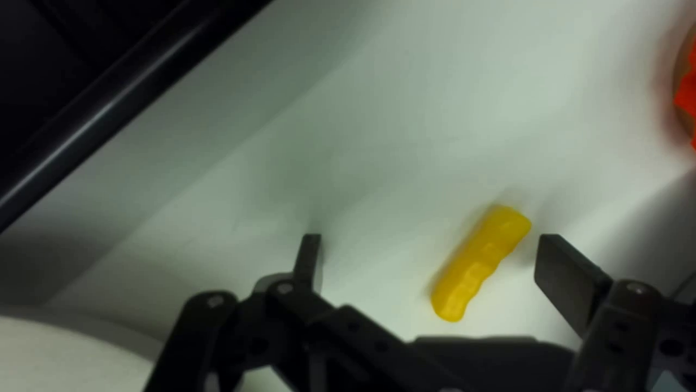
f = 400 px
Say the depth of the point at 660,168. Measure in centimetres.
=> Roughly 16 cm from the viewpoint.
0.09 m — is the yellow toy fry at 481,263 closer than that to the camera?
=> nope
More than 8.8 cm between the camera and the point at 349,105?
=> yep
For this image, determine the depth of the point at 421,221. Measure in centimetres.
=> I'd estimate 16 cm.
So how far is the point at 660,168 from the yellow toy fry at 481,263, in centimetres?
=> Roughly 8 cm.
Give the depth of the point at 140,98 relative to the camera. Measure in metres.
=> It's about 0.12 m away.
